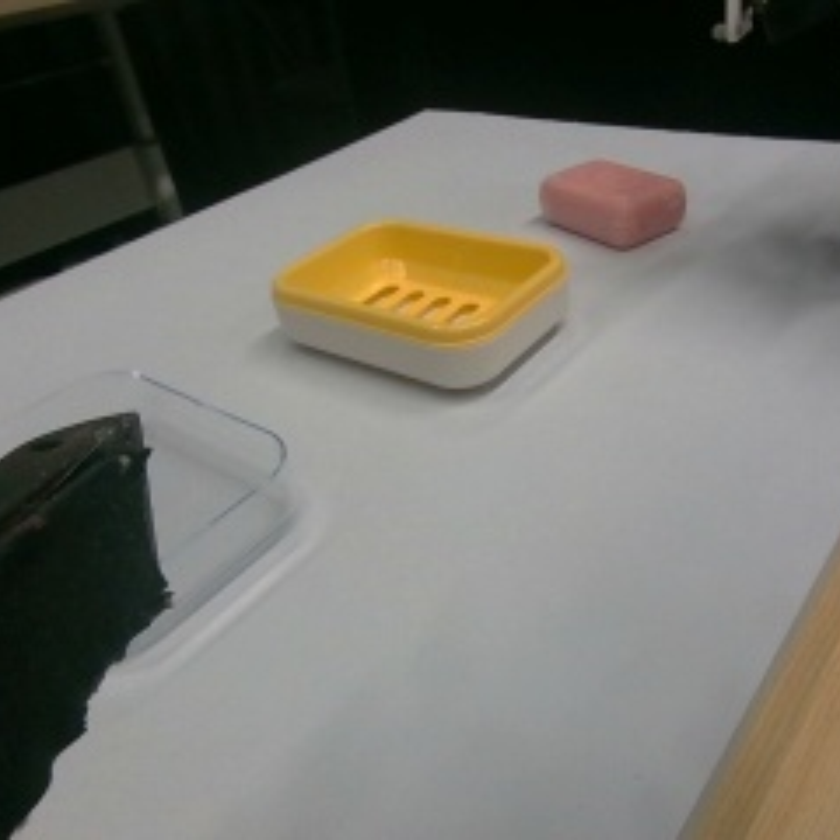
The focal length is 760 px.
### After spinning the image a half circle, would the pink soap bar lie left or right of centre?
left

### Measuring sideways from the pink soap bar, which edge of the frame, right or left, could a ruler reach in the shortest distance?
right

